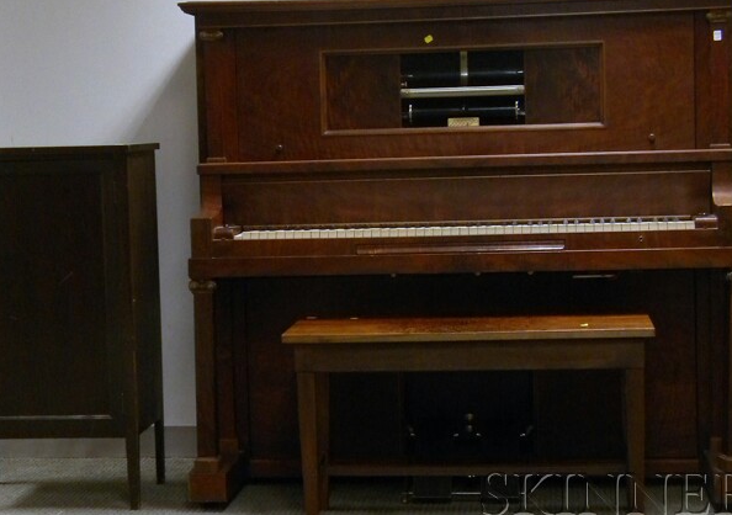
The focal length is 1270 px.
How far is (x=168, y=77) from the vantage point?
4394 millimetres

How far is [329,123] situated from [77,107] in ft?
3.39

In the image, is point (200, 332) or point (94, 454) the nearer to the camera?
point (200, 332)

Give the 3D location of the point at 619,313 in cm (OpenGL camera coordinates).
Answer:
(75, -17, -377)

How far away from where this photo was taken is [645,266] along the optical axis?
3600mm

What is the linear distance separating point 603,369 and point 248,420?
1192mm

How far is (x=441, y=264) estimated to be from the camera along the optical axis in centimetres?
364

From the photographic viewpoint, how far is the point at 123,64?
14.5ft

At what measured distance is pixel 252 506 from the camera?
3903 millimetres

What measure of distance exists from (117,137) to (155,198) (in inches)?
12.6

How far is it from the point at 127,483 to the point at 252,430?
0.46 m

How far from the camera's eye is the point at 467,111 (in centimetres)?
394

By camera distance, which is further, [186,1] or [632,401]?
[186,1]

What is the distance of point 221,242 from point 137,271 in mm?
370

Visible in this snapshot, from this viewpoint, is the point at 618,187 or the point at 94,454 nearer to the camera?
the point at 618,187

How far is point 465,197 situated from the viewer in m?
3.82

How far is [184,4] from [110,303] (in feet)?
3.09

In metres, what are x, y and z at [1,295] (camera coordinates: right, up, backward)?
(-1.14, -0.12, -3.94)

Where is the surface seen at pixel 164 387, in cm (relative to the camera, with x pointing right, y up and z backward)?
(-72, -46, -451)

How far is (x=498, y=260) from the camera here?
11.9 feet

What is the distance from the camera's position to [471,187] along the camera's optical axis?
12.5ft
